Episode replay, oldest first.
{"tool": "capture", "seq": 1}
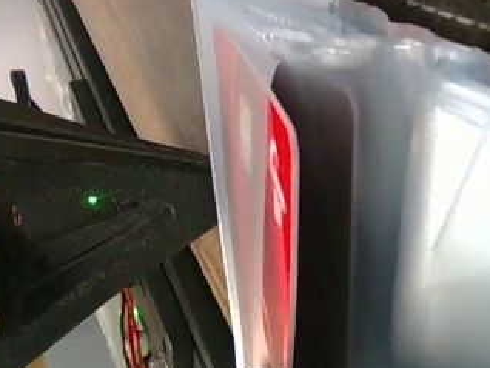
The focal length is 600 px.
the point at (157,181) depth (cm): 14.6
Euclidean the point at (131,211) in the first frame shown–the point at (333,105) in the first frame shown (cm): 9.7
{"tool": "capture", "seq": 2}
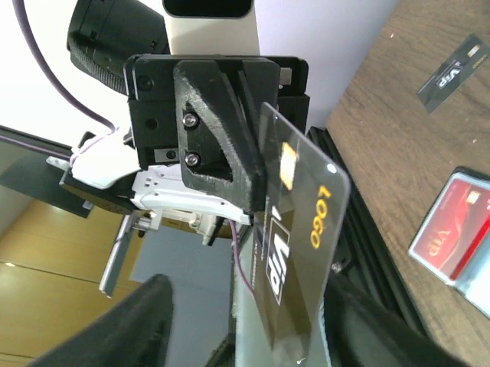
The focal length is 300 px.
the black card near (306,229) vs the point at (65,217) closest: black card near (306,229)
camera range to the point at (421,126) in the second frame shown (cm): 38.0
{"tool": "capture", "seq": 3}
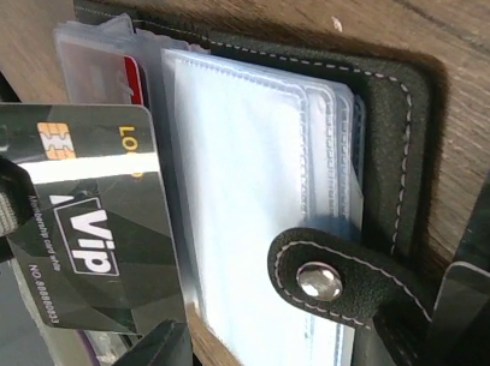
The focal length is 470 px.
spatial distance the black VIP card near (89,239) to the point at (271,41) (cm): 8.3
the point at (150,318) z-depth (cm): 15.9
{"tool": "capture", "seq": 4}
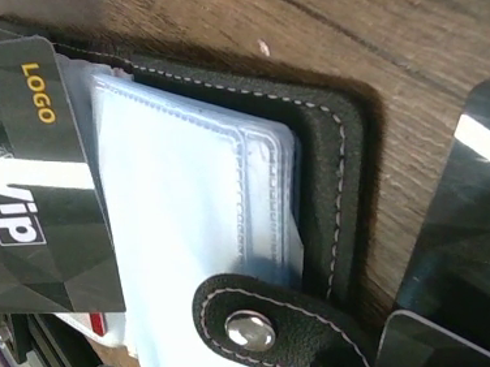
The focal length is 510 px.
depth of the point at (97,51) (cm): 12.8
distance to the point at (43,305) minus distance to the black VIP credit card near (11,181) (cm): 2.3
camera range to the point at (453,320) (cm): 7.4
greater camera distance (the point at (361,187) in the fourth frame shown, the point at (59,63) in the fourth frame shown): point at (59,63) in the fourth frame shown
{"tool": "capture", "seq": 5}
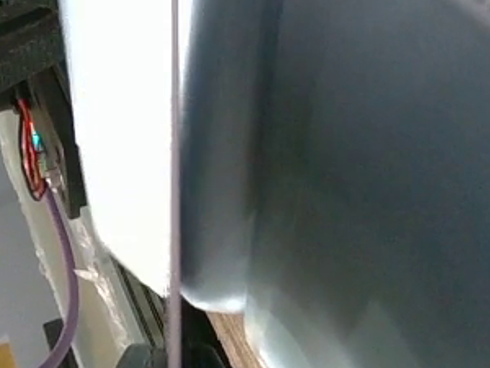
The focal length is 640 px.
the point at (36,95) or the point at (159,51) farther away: point at (36,95)
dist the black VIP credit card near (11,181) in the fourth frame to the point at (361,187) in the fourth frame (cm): 9.8
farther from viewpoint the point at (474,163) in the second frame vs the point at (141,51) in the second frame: point at (474,163) in the second frame
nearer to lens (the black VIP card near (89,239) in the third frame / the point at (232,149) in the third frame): point at (232,149) in the third frame
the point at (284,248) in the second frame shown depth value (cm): 8.9
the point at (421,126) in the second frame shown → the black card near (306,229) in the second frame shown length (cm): 38.3
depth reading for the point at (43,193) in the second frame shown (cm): 79.6
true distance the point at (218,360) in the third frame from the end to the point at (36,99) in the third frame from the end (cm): 20.2
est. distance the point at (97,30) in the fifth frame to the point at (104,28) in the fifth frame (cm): 0.4
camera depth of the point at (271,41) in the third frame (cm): 10.1
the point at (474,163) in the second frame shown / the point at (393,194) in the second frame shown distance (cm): 10.9
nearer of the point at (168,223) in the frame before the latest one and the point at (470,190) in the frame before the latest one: point at (470,190) in the frame before the latest one
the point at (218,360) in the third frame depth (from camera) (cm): 19.4
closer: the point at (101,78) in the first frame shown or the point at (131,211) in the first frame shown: point at (131,211) in the first frame shown
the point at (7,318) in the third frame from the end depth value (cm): 356.5
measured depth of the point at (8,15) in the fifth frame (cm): 16.2
